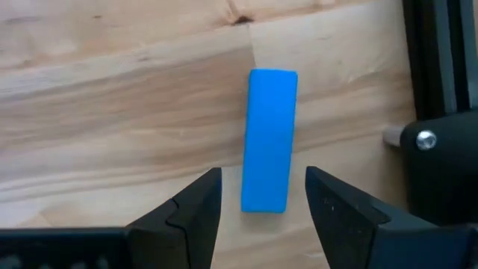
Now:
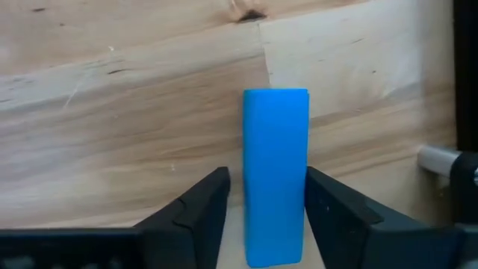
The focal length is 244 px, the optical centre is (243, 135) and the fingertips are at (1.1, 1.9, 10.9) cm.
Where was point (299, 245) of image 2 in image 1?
[283, 198]
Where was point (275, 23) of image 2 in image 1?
[262, 25]
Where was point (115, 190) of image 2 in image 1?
[136, 149]
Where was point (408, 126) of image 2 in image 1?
[371, 108]
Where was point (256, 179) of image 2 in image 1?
[252, 145]
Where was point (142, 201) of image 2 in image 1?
[155, 158]
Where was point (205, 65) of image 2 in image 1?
[208, 55]
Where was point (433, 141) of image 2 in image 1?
[395, 121]
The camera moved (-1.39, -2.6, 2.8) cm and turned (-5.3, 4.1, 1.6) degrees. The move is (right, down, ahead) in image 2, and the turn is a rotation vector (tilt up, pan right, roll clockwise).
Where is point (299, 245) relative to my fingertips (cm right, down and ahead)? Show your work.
In image 1: (283, 198)
Lens distortion: small
Without the rotation = (283, 198) rotated by (5.3, -4.1, -1.6) degrees = (266, 173)
Shift in y = 173 - 245 = -72 px
Pixels from centre = 173 - 135 = 38 px
Depth = (focal length * move down - pixels from centre * move ahead) / shift = (244 * (-2.6) - 38 * 2.8) / (-72) = (-634.4 - 106.4) / (-72) = -740.8 / (-72) = 10.3 cm
Right of the camera = (x - centre x) * depth / focal length = (299 - 243) * 10.3 / 244 = 2.4 cm
Down from the camera = (y - centre y) * depth / focal length = (245 - 135) * 10.3 / 244 = 4.6 cm
Offset = (right, down, depth) - fingertips = (2.4, 4.6, 10.3) - (1.1, 1.9, 10.9) = (1.3, 2.7, -0.6) cm
Between the fingers? no
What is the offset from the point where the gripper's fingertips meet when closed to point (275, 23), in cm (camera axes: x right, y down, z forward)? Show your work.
In image 1: (262, 25)
Lens distortion: small
Without the rotation = (262, 25) rotated by (5.3, -4.1, -1.6) degrees = (241, -3)
Shift in x = 241 - 275 = -34 px
Pixels from centre = 241 - 243 = -2 px
Depth = (focal length * move right - pixels from centre * move ahead) / shift = (244 * (-1.39) - (-2) * 2.8) / (-34) = (-339.16 - (-5.6)) / (-34) = -333.56 / (-34) = 9.8 cm
Right of the camera = (x - centre x) * depth / focal length = (275 - 243) * 9.8 / 244 = 1.3 cm
Down from the camera = (y - centre y) * depth / focal length = (23 - 135) * 9.8 / 244 = -4.5 cm
Offset = (right, down, depth) - fingertips = (1.3, -4.5, 9.8) - (1.1, 1.9, 10.9) = (0.2, -6.4, -1.1) cm
Between the fingers? no
